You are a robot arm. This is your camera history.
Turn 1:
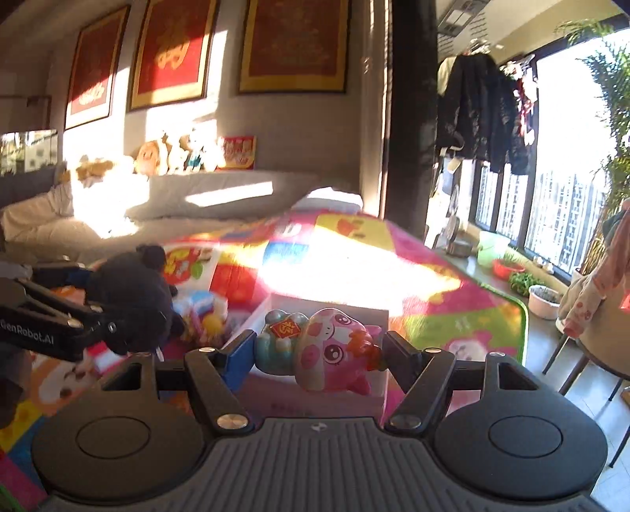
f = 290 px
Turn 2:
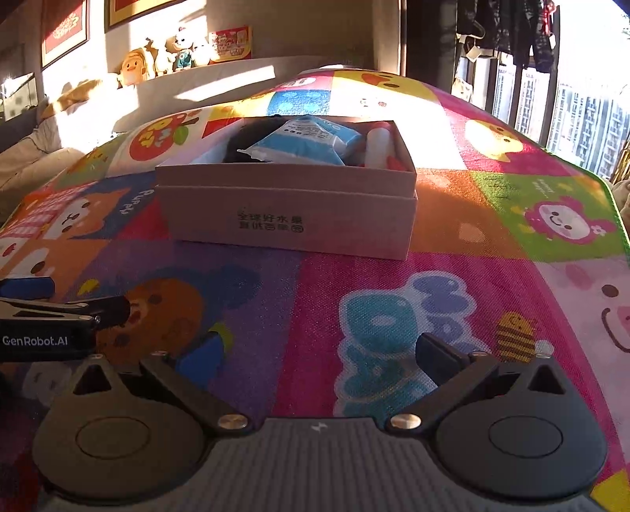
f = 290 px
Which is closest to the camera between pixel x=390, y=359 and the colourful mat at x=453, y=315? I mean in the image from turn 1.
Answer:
pixel x=390, y=359
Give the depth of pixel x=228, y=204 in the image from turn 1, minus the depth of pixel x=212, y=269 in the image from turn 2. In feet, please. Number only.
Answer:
4.5
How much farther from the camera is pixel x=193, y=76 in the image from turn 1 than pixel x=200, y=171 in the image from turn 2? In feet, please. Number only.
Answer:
4.5
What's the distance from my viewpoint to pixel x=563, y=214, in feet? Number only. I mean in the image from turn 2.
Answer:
0.9
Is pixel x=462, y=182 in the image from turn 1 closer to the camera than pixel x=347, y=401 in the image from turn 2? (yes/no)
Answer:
No.
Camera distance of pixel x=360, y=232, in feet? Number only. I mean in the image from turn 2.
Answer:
0.7
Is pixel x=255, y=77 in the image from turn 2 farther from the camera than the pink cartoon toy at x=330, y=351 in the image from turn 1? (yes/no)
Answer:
Yes.
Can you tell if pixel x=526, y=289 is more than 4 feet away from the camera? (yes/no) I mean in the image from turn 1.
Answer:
Yes.
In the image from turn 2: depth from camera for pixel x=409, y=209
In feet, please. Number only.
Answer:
0.6
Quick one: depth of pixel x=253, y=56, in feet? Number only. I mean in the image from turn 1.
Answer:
4.9
